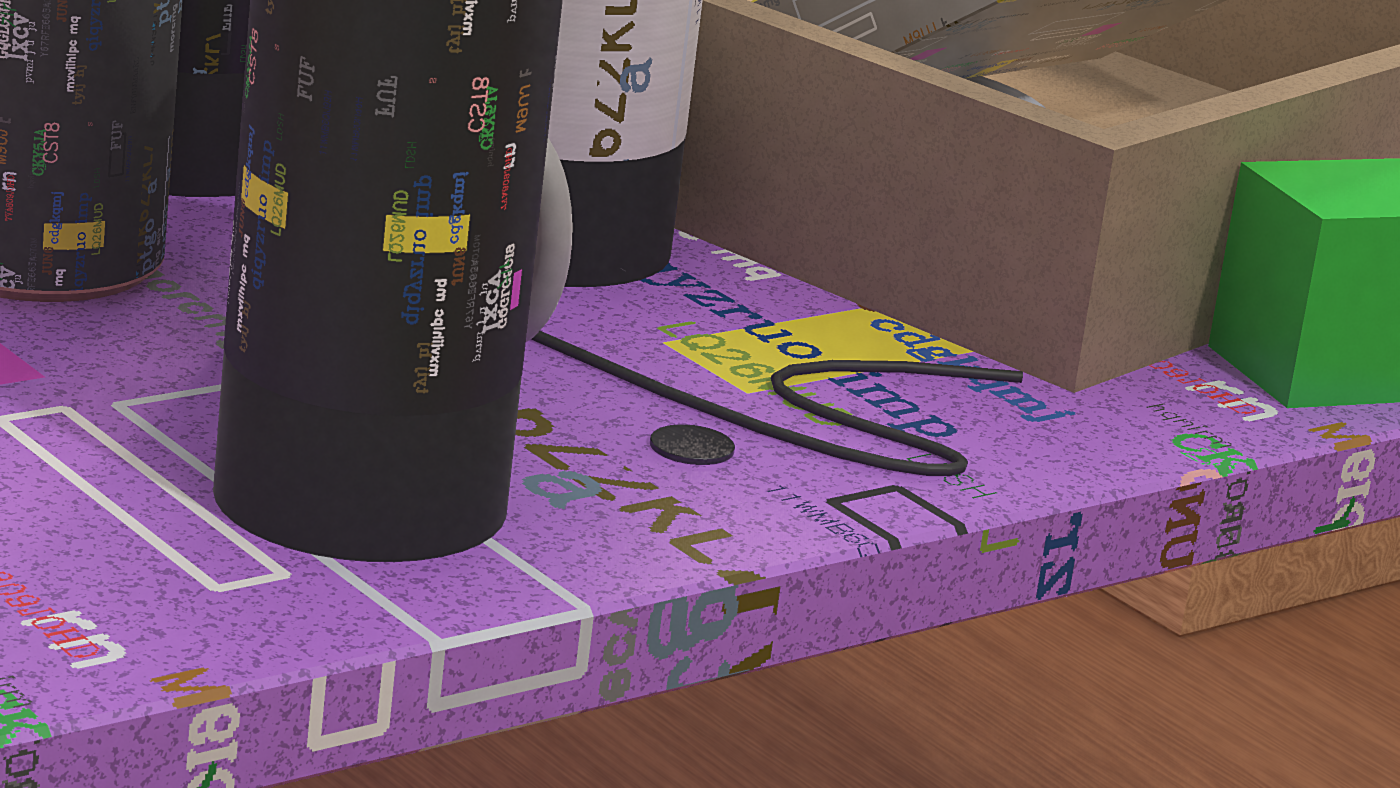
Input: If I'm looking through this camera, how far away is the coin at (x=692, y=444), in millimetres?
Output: 1067 mm
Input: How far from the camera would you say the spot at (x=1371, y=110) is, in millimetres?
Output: 1221 mm
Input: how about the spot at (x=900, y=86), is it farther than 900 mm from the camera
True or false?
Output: true
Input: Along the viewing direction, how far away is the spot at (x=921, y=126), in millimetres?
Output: 1157 mm
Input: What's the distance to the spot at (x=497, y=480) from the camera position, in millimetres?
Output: 995 mm
